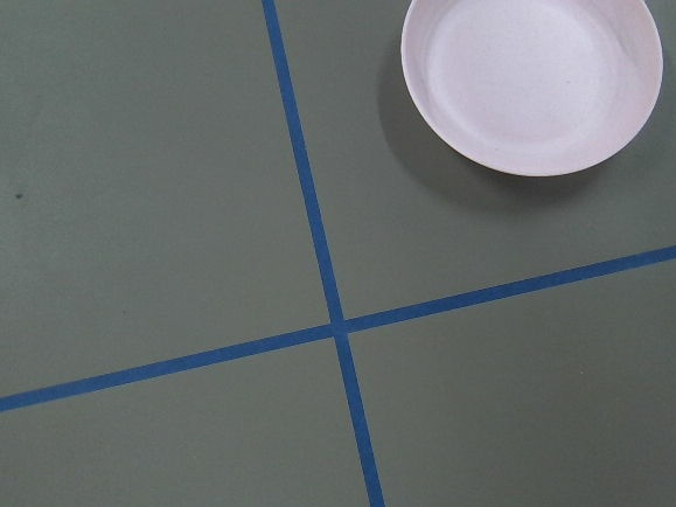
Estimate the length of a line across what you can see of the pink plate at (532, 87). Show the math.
Real size ≈ 18.9 cm
Edges: (409, 88), (659, 88)
Size in pixels = 659 − 409 = 250 px
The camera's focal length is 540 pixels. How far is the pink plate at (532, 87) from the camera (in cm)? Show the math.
Depth = focal length × real size ÷ size in pixels = 540 × 18.9 ÷ 250 = 40.8 cm
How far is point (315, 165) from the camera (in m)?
0.424
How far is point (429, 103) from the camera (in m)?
0.416
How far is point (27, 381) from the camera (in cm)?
39.5
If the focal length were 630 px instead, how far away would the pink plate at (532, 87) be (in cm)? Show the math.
Depth = focal length × real size ÷ size in pixels = 630 × 18.9 ÷ 250 = 47.6 cm
